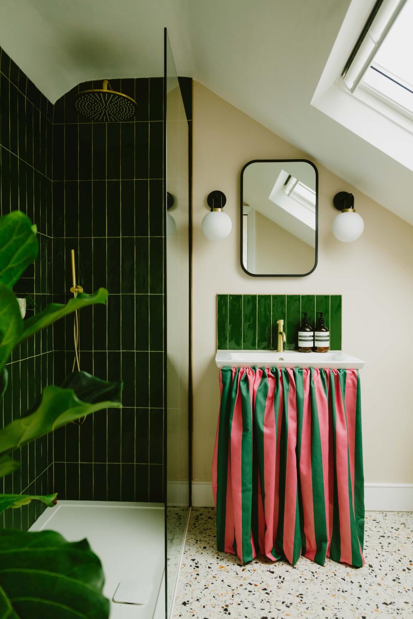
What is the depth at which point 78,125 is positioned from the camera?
2.38m

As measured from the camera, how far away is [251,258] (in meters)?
2.38

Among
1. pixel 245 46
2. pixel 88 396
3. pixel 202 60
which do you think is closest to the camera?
pixel 88 396

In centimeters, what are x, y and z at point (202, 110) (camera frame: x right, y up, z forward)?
(-2, 119, 238)

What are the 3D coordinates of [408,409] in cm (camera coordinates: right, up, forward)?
(121, -60, 239)

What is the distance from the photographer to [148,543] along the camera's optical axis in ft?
6.73

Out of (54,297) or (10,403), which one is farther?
(54,297)

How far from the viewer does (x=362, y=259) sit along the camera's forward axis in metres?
2.37

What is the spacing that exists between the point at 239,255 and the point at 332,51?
1137 millimetres

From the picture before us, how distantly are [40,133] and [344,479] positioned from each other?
7.84 feet

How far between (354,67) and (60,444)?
2504 mm

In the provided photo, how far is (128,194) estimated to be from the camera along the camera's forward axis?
238 cm

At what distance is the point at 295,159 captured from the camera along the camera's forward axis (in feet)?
7.73

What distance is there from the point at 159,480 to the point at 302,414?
3.47 ft

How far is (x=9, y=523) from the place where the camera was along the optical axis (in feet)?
6.04

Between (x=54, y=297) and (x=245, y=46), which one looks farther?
(x=54, y=297)

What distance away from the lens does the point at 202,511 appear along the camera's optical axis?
237 cm

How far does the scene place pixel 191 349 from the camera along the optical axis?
7.95 ft

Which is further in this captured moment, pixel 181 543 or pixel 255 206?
pixel 255 206

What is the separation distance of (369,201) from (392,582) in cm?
193

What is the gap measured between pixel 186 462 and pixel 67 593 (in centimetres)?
196

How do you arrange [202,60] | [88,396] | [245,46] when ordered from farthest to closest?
[202,60] → [245,46] → [88,396]

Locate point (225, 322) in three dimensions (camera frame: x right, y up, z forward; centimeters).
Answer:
(11, -8, 240)
